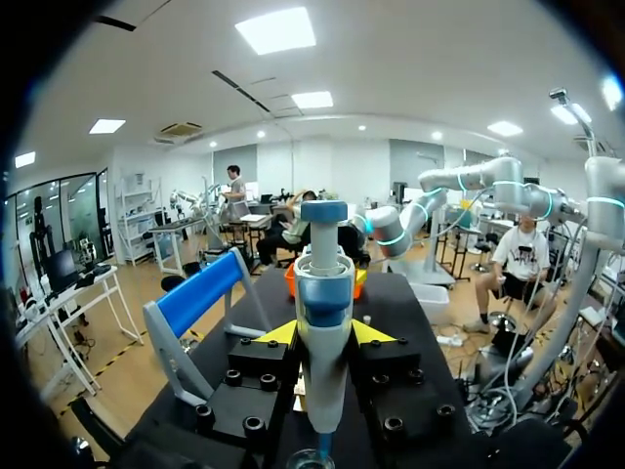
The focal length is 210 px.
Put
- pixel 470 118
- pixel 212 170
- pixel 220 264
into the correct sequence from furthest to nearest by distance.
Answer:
pixel 212 170 > pixel 470 118 > pixel 220 264

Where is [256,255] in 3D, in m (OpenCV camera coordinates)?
(-1.131, 0.195, 3.434)

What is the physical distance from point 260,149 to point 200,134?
79.41 inches

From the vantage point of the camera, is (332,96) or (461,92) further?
(332,96)

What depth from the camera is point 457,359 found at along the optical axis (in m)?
1.157

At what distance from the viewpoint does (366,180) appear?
527.2cm

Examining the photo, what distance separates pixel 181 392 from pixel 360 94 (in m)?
3.579

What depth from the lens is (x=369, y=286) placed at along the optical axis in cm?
85.5

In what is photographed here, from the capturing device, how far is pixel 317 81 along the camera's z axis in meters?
2.143

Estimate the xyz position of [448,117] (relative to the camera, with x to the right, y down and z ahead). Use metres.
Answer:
(2.409, -2.413, 2.864)

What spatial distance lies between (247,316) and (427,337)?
58.6 cm

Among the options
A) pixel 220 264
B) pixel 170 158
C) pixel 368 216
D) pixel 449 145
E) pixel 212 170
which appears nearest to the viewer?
pixel 220 264

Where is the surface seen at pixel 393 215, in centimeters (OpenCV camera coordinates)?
(22.4, -9.1, 62.8)

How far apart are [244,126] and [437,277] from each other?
4.392 m

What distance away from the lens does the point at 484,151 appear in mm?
4259

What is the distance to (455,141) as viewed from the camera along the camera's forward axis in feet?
13.226

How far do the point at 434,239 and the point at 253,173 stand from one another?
5.086 meters

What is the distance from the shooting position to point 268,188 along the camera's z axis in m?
5.644

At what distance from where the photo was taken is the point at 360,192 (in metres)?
5.376

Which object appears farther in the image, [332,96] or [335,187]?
[335,187]

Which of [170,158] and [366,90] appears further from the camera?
[170,158]

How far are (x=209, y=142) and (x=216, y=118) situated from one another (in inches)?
61.24

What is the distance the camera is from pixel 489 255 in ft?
10.202
